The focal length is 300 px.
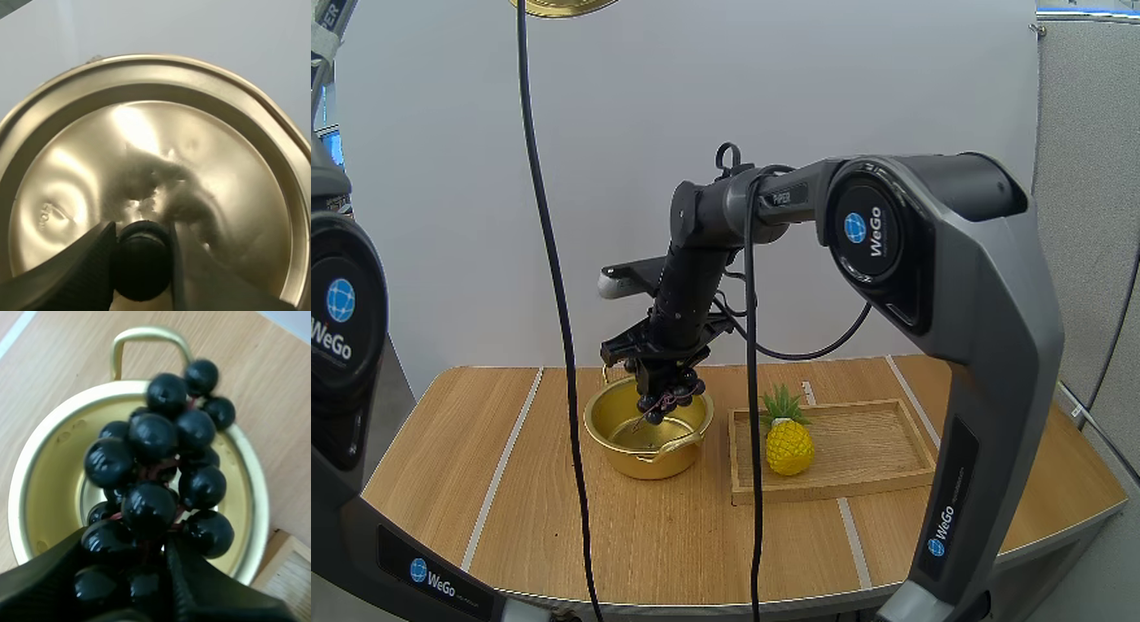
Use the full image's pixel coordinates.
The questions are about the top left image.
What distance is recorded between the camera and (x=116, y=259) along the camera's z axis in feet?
0.39

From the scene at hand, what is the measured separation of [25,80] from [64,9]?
0.12 meters

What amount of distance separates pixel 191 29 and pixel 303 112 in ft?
0.66

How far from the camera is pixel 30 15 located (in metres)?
0.45

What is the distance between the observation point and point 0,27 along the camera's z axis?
44.7 cm

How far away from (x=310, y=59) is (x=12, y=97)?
43.6cm

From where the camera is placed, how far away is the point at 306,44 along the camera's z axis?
0.41 metres

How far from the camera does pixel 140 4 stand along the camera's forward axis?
43.7cm

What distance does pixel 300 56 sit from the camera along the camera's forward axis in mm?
413

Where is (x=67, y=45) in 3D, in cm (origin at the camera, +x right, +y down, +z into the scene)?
(-12.8, -16.0, 44.2)

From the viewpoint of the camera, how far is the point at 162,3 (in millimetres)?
435

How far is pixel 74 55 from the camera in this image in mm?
442

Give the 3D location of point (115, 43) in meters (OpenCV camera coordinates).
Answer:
(-0.058, -0.163, 0.438)

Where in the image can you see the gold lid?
(147, 184)

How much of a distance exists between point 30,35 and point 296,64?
1.275 feet
